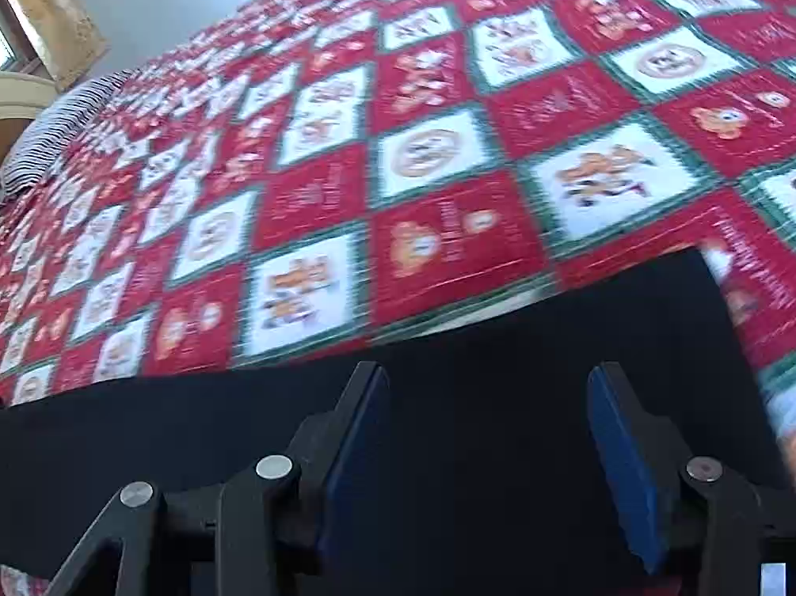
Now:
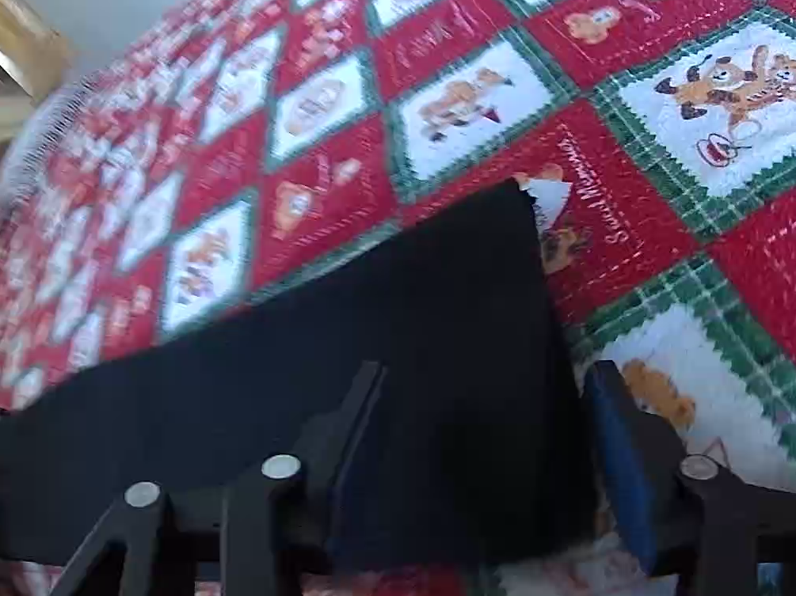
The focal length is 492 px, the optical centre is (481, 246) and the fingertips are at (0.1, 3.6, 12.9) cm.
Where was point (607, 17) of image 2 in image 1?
[734, 116]
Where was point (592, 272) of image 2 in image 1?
[766, 328]
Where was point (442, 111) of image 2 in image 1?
[582, 179]
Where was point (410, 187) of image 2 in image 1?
[562, 246]
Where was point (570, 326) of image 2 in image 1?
[754, 373]
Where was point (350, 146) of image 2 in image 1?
[480, 198]
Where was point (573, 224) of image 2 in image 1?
[740, 289]
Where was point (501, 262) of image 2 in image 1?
[696, 318]
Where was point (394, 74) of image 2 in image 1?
[517, 135]
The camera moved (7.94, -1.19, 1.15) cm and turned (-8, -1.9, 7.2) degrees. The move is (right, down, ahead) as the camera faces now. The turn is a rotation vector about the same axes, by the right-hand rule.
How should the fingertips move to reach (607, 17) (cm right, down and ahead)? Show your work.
Match in image 1: (734, 116)
Lens distortion: too large to triangulate
Estimated depth ≈ 22.5 cm
Right of the camera ≈ 6.4 cm
Down from the camera ≈ -11.7 cm
Offset = (right, down, depth) − fingertips = (6.4, -11.7, 22.5) − (0.1, 3.6, 12.9) = (6.3, -15.3, 9.6) cm
Would the fingertips close on that exact spot? no
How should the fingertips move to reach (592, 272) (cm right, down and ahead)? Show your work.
Match in image 1: (766, 328)
Lens distortion: too large to triangulate
Estimated depth ≈ 14.7 cm
Right of the camera = (x − centre x) × depth / focal length = (592 − 481) × 14.7 / 492 = 3.3 cm
Down from the camera = (y − centre y) × depth / focal length = (272 − 246) × 14.7 / 492 = 0.8 cm
Offset = (right, down, depth) − fingertips = (3.3, 0.8, 14.7) − (0.1, 3.6, 12.9) = (3.2, -2.8, 1.8) cm
Would the fingertips close on that exact spot? no
